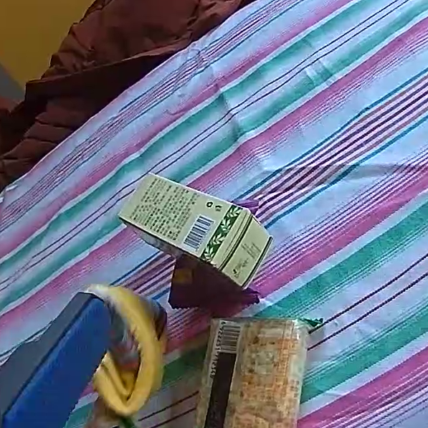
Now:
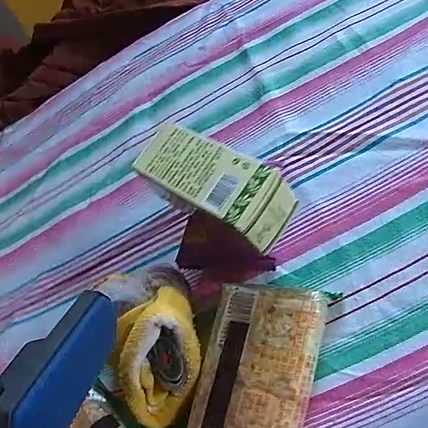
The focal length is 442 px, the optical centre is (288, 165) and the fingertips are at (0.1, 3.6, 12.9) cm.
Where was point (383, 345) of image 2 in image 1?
[364, 365]
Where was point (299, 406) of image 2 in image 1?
[287, 427]
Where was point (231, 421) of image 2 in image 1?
out of view
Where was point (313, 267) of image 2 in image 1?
[295, 297]
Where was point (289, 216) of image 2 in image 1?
[264, 251]
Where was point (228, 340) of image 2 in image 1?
[218, 371]
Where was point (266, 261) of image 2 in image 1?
[249, 295]
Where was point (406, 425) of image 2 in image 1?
out of view
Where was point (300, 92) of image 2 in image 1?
[274, 130]
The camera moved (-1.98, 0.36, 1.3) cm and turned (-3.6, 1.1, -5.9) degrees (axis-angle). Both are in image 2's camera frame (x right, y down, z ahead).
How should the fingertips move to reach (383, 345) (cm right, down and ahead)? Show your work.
Same point in image 1: (364, 365)
Lens distortion: too large to triangulate
Estimated depth ≈ 17.9 cm
Right of the camera ≈ 4.2 cm
Down from the camera ≈ 7.9 cm
Offset = (right, down, depth) - fingertips = (4.2, 7.9, 17.9) - (0.1, 3.6, 12.9) = (4.1, 4.3, 5.0) cm
Between the fingers? no
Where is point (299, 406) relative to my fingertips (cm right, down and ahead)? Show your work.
Same point in image 1: (287, 427)
Lens distortion: too large to triangulate
Estimated depth ≈ 16.5 cm
Right of the camera ≈ 0.4 cm
Down from the camera ≈ 10.1 cm
Offset = (right, down, depth) - fingertips = (0.4, 10.1, 16.5) - (0.1, 3.6, 12.9) = (0.3, 6.5, 3.6) cm
Between the fingers? no
